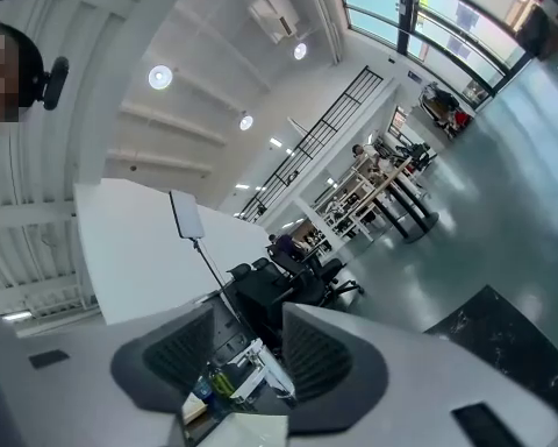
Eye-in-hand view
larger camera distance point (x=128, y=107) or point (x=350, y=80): Point (x=350, y=80).
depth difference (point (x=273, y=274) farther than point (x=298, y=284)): 93cm.
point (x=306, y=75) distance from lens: 545cm.
